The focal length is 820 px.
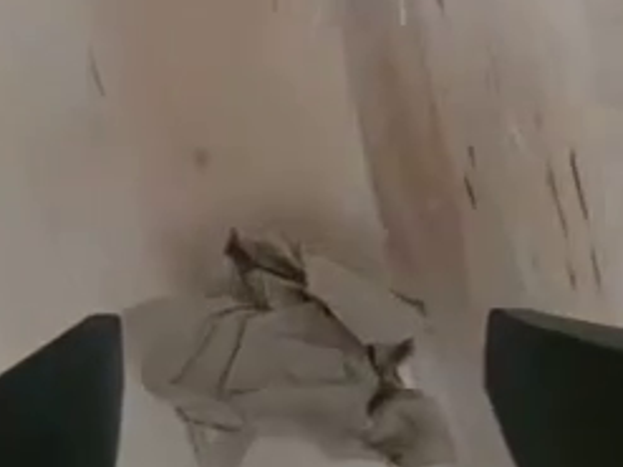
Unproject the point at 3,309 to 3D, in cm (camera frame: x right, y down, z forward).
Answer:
(-6.3, 1.6, 16.1)

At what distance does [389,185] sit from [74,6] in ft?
0.226

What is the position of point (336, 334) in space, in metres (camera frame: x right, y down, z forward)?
(0.004, 0.020, 0.167)

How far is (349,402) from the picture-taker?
0.562 feet

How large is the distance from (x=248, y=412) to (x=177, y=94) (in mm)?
67

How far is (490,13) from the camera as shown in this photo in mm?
154

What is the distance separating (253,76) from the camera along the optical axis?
15.3 centimetres

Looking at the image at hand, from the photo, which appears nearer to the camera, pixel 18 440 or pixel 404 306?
pixel 18 440

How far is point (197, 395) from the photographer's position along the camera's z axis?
16.8 cm

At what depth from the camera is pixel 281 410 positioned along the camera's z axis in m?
0.171

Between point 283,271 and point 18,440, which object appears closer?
point 18,440

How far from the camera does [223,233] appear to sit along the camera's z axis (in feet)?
0.529

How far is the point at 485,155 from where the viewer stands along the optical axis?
0.162m

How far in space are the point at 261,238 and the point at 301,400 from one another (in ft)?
0.115

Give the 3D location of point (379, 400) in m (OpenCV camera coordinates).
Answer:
(0.013, 0.034, 0.172)

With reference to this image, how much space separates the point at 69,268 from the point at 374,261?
61mm

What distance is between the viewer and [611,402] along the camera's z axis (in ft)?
0.279

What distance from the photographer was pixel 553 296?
0.172m

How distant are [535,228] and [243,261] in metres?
0.058

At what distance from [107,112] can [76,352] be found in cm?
7.1
